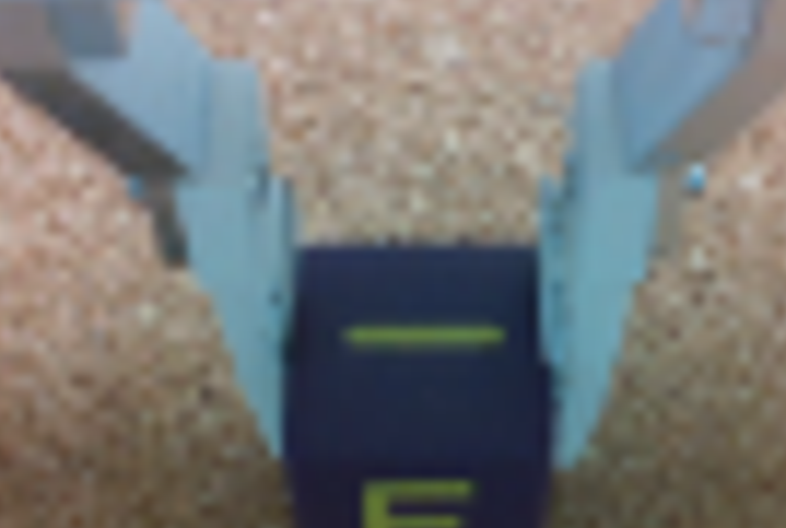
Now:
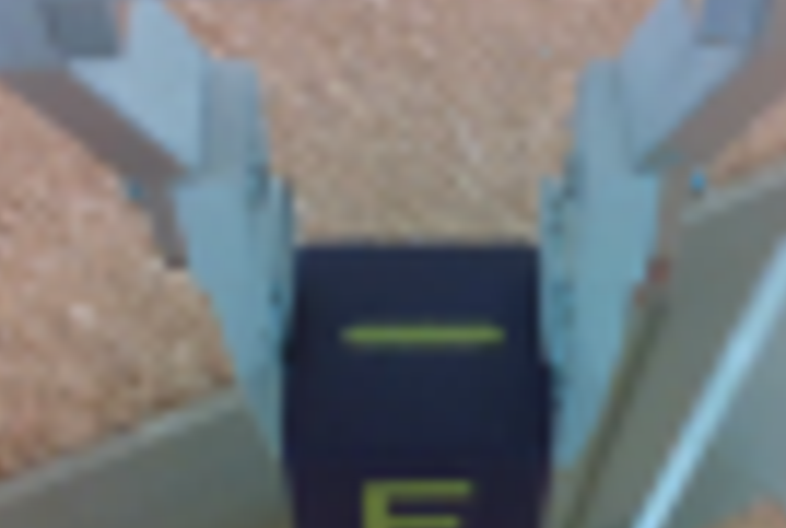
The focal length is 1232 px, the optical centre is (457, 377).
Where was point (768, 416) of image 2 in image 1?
out of view
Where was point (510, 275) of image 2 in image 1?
moved
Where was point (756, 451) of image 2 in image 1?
out of view
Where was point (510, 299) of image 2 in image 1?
moved
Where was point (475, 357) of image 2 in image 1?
moved
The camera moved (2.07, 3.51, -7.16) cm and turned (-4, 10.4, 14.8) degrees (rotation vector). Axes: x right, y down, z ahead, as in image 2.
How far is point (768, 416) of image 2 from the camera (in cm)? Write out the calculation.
In image 1: out of view, so can't triangulate
Estimated depth ≈ 46.8 cm
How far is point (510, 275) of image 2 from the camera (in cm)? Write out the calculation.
In image 1: it moved, so can't triangulate
Estimated depth ≈ 18.3 cm
